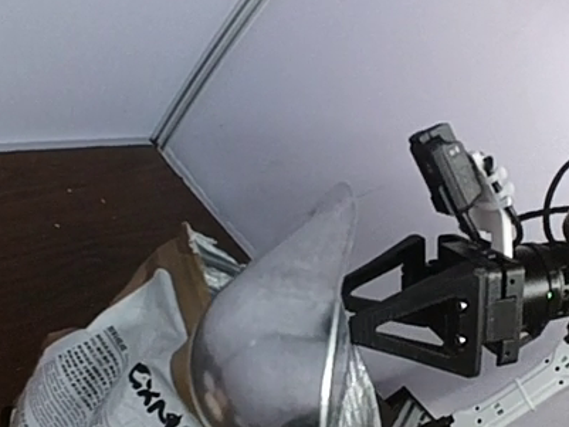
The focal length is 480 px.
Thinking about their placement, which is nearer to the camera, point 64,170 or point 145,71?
point 64,170

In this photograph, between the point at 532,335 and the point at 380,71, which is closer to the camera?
the point at 532,335

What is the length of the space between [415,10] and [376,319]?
637 mm

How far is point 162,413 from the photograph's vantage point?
0.234 m

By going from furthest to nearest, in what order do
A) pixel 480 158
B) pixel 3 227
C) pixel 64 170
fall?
pixel 64 170
pixel 3 227
pixel 480 158

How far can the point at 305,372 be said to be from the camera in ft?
0.305

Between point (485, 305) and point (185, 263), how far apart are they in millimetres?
175

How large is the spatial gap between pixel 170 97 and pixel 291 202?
32.8 cm

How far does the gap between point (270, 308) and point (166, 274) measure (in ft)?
0.637

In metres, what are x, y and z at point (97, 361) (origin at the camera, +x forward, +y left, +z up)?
(0.282, 0.121, -0.094)

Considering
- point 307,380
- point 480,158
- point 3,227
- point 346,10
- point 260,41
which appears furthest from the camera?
point 260,41

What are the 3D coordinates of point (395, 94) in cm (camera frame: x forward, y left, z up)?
(76.4, -18.3, 19.9)

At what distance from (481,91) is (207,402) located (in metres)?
0.720

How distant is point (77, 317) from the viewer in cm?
53.6

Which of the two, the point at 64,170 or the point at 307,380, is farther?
the point at 64,170

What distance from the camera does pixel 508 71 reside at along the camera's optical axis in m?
0.669

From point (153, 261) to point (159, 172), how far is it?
627mm

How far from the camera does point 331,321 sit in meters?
0.100

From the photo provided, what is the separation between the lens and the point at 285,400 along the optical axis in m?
0.091

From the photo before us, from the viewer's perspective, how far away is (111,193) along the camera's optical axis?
0.752 meters

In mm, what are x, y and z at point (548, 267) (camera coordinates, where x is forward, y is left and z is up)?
(274, -169, -35)

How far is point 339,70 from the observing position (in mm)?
804

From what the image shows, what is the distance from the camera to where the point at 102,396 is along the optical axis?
280mm
